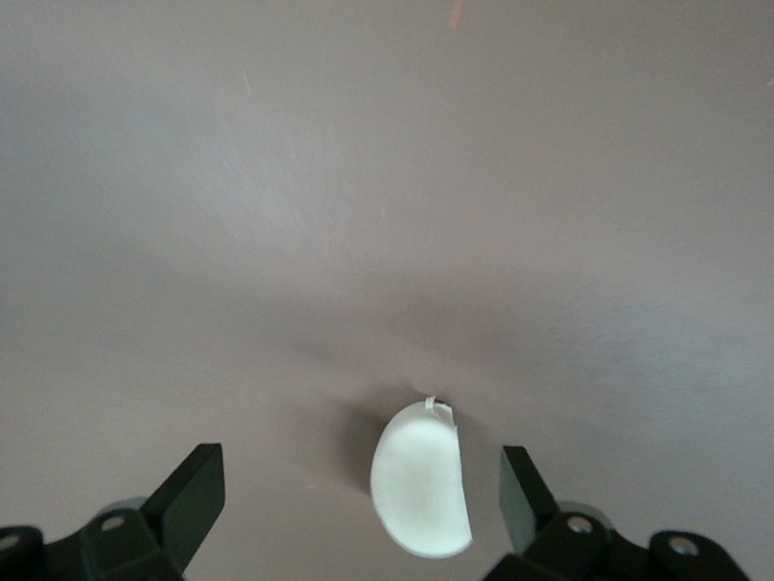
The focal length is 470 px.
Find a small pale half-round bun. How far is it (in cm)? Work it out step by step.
Location: (417, 493)
Endpoints: (406, 406), (427, 557)
Size in pixels = √((427 - 406)² + (557 - 406)²) = 152 px
Actual size ≈ 6.7 cm
Distance = focal length · actual size / size in pixels = 470 · 6.7 / 152 = 20.7 cm
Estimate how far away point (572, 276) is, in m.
0.23
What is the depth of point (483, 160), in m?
0.23
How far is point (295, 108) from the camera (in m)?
0.23
